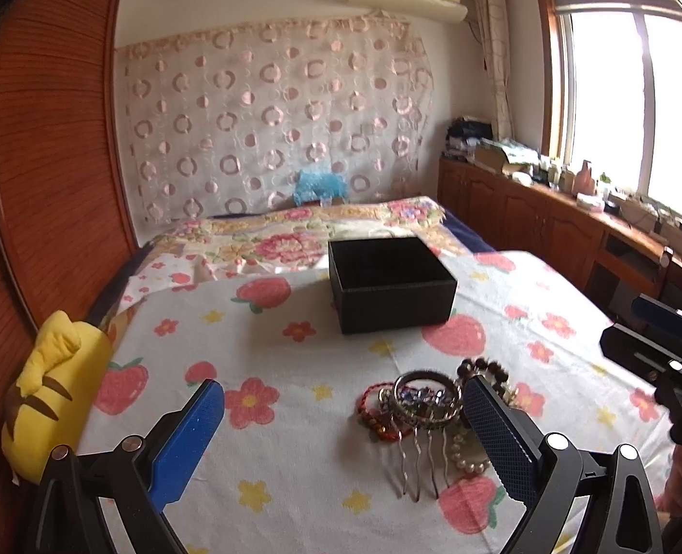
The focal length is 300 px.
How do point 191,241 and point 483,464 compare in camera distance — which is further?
point 191,241

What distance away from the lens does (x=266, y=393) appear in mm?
249

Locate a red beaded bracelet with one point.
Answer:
(364, 413)

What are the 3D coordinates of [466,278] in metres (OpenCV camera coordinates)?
(0.188, 0.000, 0.418)

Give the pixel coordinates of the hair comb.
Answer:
[418, 459]

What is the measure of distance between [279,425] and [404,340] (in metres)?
0.16

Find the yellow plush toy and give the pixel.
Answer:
(52, 403)

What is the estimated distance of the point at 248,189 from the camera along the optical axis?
202.6 cm

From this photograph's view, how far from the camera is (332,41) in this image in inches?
63.10

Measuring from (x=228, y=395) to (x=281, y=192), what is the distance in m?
2.03

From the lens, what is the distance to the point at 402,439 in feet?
0.68

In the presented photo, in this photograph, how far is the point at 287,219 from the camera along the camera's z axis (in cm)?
141.1

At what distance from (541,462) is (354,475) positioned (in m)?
0.17

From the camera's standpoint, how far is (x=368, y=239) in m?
0.40

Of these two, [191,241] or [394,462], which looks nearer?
[394,462]

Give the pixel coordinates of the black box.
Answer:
(391, 284)

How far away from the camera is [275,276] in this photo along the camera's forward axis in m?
0.43

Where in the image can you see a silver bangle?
(425,394)

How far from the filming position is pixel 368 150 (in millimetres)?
2061

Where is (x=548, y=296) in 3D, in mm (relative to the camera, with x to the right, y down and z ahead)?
(318, 24, 373)

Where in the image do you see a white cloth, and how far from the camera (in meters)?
(296, 450), 0.200 meters

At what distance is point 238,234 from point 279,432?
1216 millimetres

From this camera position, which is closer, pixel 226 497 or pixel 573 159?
pixel 226 497
